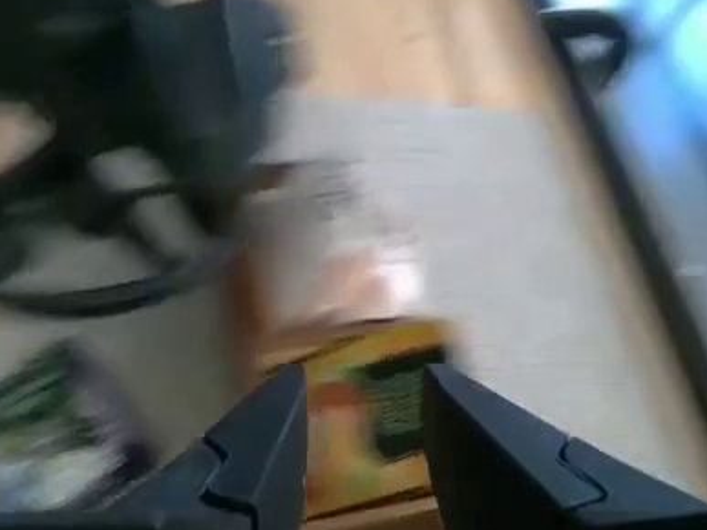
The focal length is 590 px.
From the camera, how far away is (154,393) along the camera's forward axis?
0.271 metres

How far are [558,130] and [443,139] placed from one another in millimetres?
97

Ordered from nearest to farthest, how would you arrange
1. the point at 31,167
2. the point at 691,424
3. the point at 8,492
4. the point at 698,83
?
the point at 31,167 → the point at 8,492 → the point at 691,424 → the point at 698,83

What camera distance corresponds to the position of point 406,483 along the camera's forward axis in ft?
0.753

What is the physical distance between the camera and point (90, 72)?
189 mm

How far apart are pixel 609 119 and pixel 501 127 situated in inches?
3.12

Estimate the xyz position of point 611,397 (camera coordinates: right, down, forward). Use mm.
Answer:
(142, 74, 337)

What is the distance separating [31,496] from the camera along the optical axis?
0.235m

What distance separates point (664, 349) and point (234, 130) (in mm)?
300

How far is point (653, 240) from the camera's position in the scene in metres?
0.390

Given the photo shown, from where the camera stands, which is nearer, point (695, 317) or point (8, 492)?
point (8, 492)

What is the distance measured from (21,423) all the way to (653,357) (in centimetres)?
34.0

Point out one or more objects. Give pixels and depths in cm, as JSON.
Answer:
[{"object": "yellow sachet", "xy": [373, 419], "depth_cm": 23.9}]

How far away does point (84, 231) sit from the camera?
0.728 feet

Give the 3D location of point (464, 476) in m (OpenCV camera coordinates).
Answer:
(0.016, 0.030, 0.085)

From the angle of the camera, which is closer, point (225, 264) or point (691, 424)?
point (225, 264)

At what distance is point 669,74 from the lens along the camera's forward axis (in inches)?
84.94

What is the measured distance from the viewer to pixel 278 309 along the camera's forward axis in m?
0.259
